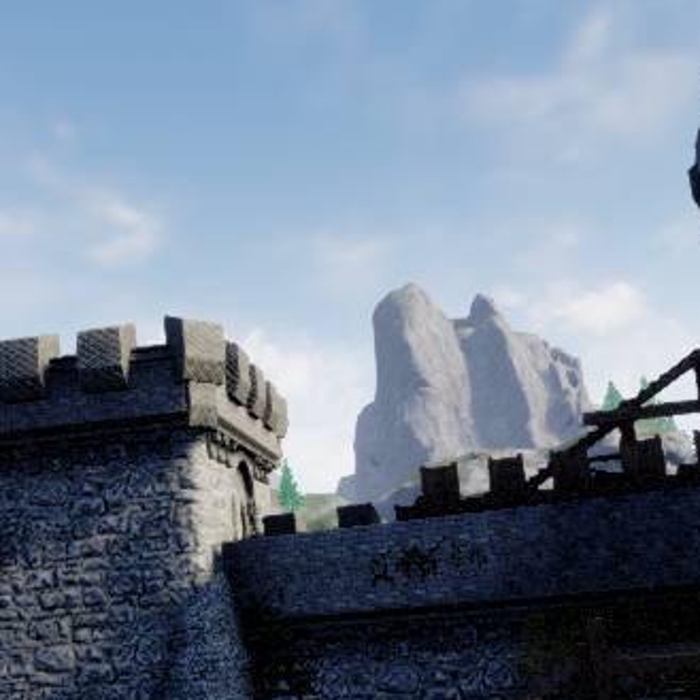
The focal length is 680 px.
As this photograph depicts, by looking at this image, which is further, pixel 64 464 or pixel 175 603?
pixel 64 464

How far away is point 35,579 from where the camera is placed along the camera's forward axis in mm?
19875

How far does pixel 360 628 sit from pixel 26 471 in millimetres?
11349

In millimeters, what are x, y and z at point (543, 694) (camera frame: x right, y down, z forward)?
(4667, 8350, 15032)

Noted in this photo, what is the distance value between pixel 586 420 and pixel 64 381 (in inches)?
622

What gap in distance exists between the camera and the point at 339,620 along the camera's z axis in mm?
19629

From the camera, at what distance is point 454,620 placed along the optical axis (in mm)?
19078

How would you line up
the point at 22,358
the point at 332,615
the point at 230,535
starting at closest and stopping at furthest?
the point at 332,615 → the point at 22,358 → the point at 230,535

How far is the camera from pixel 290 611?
19983 mm

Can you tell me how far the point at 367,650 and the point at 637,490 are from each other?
30.8 ft

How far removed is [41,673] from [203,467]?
302 inches

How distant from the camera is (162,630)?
750 inches

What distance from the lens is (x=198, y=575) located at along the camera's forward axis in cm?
1947

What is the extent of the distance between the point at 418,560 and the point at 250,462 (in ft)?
31.6

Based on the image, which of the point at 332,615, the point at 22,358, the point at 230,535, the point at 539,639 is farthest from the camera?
the point at 230,535

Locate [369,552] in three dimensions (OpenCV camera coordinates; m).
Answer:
(0.57, 6.24, 19.85)

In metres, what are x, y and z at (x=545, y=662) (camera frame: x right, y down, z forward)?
(5.62, 9.04, 18.08)

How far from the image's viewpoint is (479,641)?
730 inches

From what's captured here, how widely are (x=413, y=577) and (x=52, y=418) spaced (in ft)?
39.0

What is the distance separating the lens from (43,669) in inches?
750

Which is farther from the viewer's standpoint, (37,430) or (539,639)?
(37,430)

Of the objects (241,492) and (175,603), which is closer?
(175,603)

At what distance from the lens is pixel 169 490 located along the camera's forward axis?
66.6 feet
